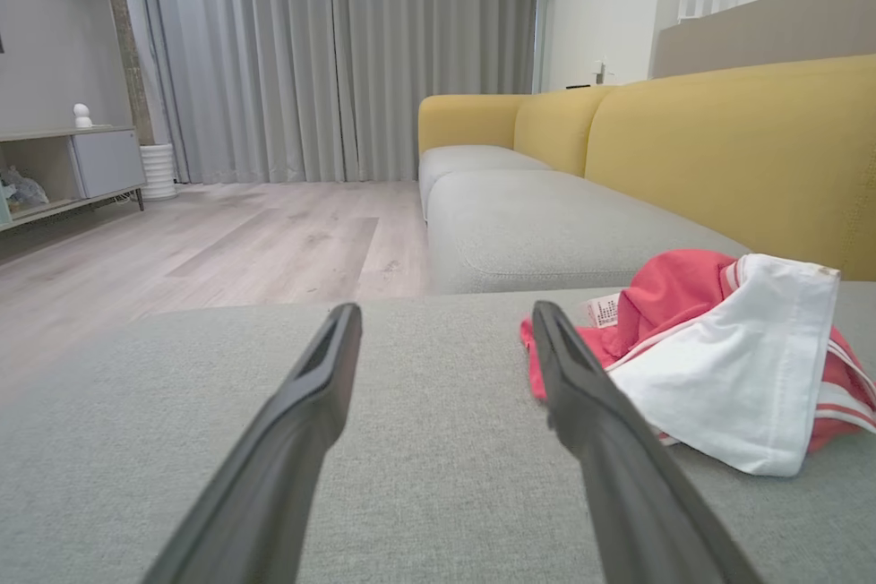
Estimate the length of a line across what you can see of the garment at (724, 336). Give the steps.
Real size ~ 15.7 cm
Edge pixels: (682, 250), (793, 474)
Size in the image = sqrt((793 - 682)**2 + (474 - 250)**2) = 250 px
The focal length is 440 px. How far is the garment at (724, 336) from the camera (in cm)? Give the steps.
Depth = focal length * real size / size in the image = 440 * 15.7 / 250 = 27.6 cm
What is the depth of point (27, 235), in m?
2.096
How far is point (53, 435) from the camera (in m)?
0.285
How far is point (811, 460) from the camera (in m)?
0.251
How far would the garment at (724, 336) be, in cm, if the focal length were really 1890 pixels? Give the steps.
Depth = focal length * real size / size in the image = 1890 * 15.7 / 250 = 118.7 cm
